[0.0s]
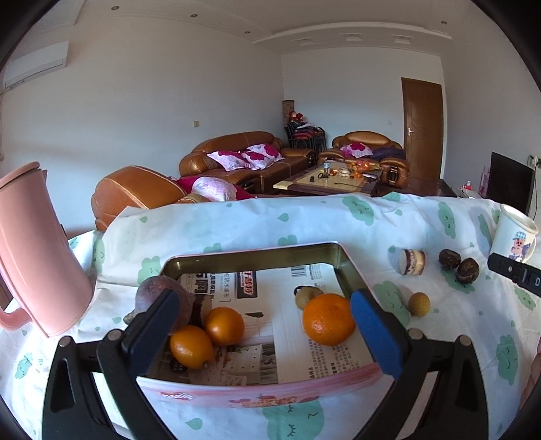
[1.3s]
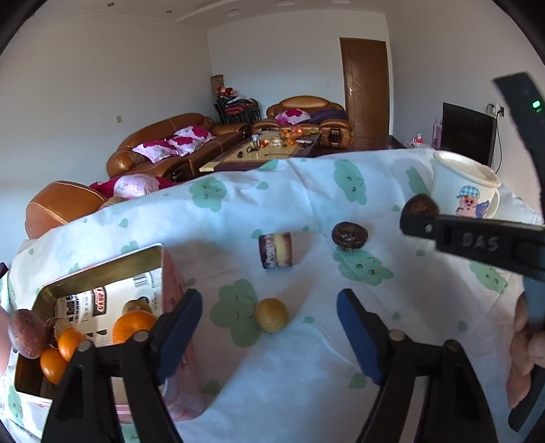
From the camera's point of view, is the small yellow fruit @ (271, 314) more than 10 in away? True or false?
false
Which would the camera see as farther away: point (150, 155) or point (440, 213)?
point (150, 155)
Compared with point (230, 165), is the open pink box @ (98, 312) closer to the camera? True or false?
true
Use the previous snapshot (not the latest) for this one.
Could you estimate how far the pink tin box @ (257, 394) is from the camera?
3.8 in
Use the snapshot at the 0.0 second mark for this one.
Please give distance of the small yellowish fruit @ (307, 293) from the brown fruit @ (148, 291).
5.5 in
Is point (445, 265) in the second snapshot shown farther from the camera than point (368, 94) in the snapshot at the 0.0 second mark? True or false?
false
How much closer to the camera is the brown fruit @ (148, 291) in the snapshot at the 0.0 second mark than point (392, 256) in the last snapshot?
2.7 in
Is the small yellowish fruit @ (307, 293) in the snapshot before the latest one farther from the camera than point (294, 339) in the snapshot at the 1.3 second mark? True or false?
true
